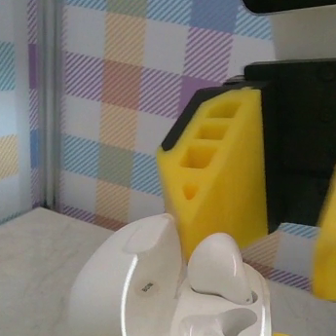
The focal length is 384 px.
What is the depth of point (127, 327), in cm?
6.3
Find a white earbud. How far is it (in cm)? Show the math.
Pixel: (219, 267)
Endpoints: (189, 281), (243, 265)
Span in pixels = √((243 - 189)² + (281 - 265)²) = 56 px
Actual span ≈ 1.3 cm
Distance = focal length × actual span / span in pixels = 384 × 1.3 / 56 = 8.9 cm
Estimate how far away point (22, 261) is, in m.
0.673
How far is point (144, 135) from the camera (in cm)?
82.0
